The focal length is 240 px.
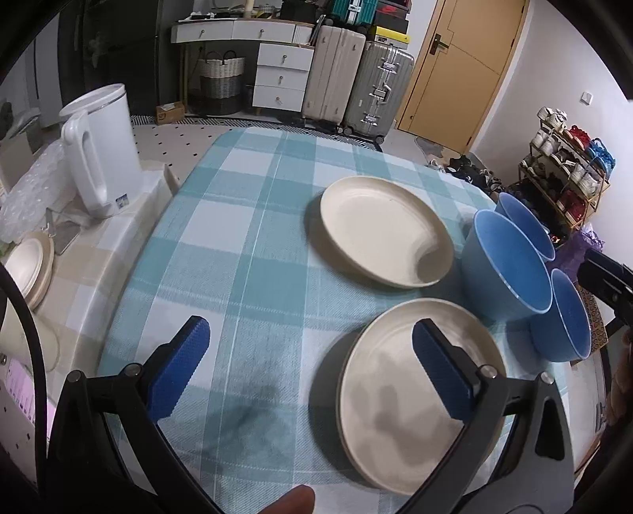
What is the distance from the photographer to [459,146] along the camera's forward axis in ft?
8.317

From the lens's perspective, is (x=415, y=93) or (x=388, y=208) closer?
(x=388, y=208)

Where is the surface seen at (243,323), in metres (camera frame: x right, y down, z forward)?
(-0.074, 0.086, 0.261)

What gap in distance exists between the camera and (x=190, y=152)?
140.0 centimetres

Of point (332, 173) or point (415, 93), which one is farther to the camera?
point (415, 93)

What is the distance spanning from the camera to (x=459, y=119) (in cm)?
224.1

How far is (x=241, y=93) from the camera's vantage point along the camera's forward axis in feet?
5.961

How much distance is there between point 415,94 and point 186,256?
285.5 cm

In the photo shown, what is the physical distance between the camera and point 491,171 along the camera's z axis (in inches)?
87.21

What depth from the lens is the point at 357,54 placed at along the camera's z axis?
1.428m

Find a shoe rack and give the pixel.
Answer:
(566, 178)

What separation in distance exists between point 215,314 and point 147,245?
153 millimetres

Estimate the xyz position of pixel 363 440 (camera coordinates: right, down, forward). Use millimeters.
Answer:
(55, 193, 183)

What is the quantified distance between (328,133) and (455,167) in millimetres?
1294

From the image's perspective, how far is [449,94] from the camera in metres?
2.028

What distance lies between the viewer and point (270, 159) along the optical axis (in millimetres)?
489

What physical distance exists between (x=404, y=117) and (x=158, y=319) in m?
2.969

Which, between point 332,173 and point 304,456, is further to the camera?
point 332,173

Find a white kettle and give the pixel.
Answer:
(99, 150)
